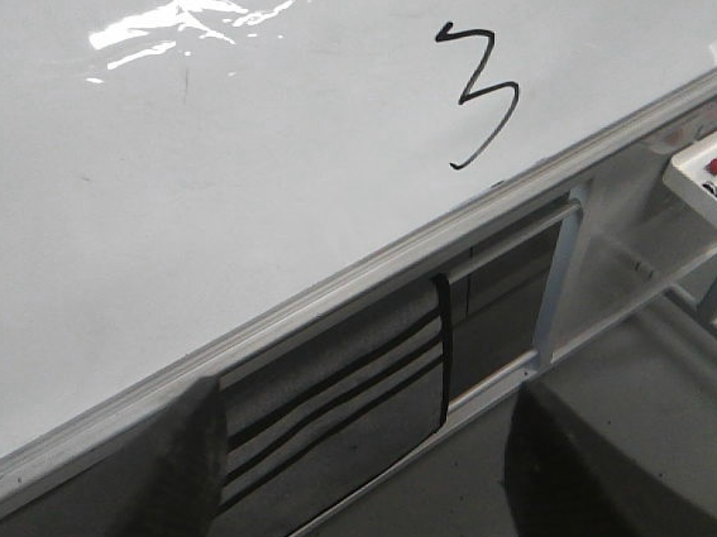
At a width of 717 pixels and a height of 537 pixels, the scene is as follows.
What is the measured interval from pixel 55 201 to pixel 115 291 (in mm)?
50

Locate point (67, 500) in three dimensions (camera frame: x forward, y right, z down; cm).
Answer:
(7.5, -3.4, 2.7)

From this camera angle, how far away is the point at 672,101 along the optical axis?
0.413 m

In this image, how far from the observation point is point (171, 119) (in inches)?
11.49

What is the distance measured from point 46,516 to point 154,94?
0.249m

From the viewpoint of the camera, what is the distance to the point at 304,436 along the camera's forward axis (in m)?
0.505

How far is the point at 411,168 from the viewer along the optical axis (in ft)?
1.153

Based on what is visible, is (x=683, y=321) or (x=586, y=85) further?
(x=683, y=321)

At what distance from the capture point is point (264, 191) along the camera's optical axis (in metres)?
0.320

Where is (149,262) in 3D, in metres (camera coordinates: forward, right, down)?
(0.306, -0.101, -0.003)

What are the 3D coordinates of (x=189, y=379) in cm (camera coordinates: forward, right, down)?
(32.9, -8.8, 5.8)

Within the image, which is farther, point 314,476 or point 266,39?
point 314,476

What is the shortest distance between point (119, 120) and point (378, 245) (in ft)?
0.493

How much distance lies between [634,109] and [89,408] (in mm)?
369

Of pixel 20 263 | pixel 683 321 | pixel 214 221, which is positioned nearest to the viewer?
pixel 20 263

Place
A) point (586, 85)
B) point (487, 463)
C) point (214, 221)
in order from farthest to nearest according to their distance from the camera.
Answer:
point (487, 463) > point (586, 85) > point (214, 221)

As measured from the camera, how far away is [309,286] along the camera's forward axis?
0.346 m

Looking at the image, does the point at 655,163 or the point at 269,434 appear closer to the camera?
the point at 269,434

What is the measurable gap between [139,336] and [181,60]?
5.34 inches

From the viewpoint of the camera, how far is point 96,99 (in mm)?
278

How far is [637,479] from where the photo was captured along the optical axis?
0.083 m

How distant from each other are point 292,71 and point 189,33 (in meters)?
0.052

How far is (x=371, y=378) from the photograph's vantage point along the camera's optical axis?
50.1 cm
